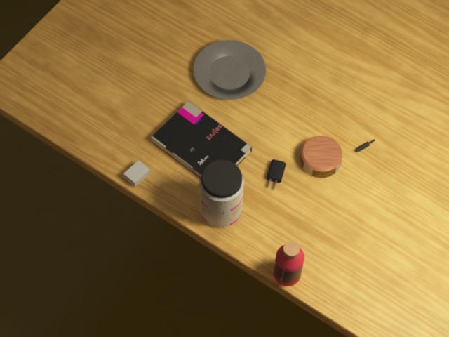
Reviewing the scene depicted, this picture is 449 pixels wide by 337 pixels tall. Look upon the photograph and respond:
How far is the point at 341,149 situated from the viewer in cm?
212.4

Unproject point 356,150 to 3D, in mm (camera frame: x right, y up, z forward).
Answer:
(272, 37, 2150)

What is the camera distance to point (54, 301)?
282.3 centimetres

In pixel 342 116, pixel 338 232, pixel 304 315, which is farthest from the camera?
pixel 304 315

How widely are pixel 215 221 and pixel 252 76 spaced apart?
1.213 feet

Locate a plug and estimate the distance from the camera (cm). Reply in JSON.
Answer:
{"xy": [276, 171], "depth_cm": 211.2}

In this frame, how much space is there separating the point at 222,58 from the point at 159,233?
810 millimetres

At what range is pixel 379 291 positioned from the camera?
2003mm

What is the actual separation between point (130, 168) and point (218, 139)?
7.57 inches

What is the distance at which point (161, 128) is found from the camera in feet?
7.073

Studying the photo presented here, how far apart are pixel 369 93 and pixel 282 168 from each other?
10.97 inches

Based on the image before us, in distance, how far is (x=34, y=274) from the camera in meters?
2.862

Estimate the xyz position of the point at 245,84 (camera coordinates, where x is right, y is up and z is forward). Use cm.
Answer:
(4.6, 18.0, 223.0)

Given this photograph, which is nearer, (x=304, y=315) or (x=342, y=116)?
(x=342, y=116)

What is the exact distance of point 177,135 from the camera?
214.7cm

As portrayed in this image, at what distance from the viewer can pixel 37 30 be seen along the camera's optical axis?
229.9cm

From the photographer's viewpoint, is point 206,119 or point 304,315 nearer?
point 206,119

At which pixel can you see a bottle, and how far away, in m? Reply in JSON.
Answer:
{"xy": [288, 264], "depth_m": 1.931}

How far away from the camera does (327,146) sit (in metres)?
2.123
